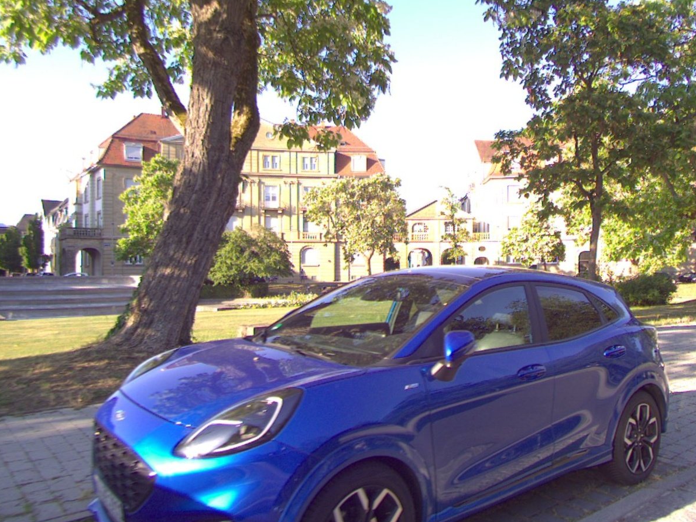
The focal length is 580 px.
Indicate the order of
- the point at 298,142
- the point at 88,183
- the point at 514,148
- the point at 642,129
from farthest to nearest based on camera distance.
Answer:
the point at 88,183
the point at 514,148
the point at 642,129
the point at 298,142

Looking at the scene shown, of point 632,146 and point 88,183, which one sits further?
point 88,183

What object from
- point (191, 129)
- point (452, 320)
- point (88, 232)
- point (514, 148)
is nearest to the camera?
point (452, 320)

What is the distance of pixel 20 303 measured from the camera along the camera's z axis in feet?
133

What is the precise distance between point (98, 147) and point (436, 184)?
139ft

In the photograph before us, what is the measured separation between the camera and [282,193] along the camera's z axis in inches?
3114

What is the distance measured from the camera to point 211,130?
8175 millimetres

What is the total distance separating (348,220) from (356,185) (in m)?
3.49

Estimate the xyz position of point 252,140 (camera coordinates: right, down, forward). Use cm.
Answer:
(-155, -190, 961)

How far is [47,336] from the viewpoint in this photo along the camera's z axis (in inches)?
798

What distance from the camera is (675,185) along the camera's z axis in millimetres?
25839

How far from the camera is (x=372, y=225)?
69260mm

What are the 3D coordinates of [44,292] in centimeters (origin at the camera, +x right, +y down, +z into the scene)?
(-2110, 214, 4146)

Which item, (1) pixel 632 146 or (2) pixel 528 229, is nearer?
(1) pixel 632 146

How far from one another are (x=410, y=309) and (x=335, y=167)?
76731 millimetres

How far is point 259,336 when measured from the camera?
12.5 ft

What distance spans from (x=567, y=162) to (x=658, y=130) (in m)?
2.79

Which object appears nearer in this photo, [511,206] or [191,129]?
[191,129]

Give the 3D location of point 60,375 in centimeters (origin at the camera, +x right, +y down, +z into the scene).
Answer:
(-325, 125, 671)

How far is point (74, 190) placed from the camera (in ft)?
263

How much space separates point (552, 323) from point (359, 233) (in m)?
55.2

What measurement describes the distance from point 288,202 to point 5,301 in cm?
4288

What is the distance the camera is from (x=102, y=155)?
72178mm
